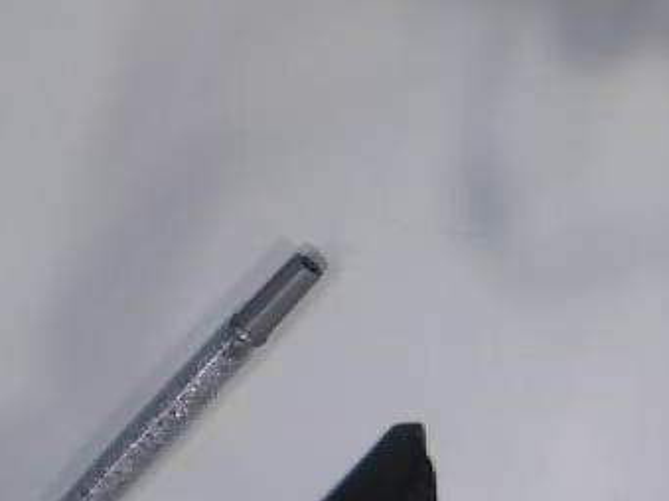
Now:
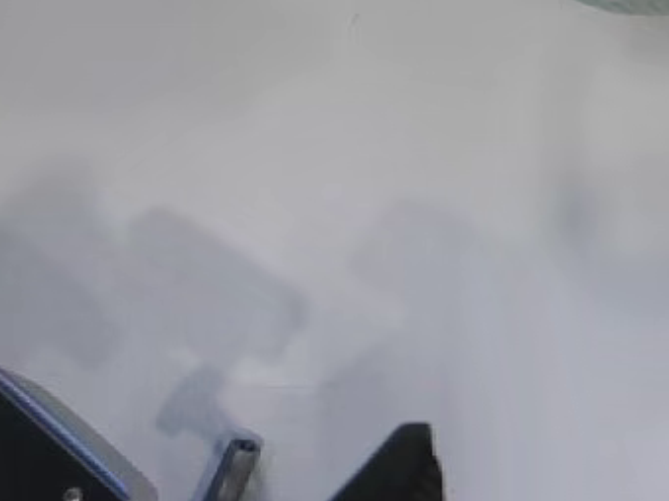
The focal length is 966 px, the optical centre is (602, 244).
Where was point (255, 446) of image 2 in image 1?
[318, 269]
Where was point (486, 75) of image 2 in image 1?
out of view
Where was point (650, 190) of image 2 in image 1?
out of view
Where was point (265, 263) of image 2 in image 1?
[395, 65]
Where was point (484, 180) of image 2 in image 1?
out of view
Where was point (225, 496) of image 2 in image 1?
[272, 314]
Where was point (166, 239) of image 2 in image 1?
out of view
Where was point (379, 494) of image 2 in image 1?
on the gripper
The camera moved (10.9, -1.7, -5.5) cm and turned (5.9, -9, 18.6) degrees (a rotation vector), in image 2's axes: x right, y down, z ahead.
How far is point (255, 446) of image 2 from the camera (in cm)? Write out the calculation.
Same point in image 1: (318, 269)
Lens distortion: small
With the camera's turn undone = (318, 269) rotated by (-5.9, 9, -18.6) degrees = (510, 429)
Parallax in x = 510 - 255 = 255 px
Pixels from centre = 510 - 602 = -92 px
Depth = (focal length × move right - pixels from centre × move ahead) / parallax = (966 × 10.9 - (-92) × (-5.5)) / 255 = (10529.4 - 506) / 255 = 10023.4 / 255 = 39.3 cm
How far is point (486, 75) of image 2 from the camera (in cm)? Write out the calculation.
Same point in image 1: out of view, so can't triangulate
Depth by eye ≈ 37.9 cm
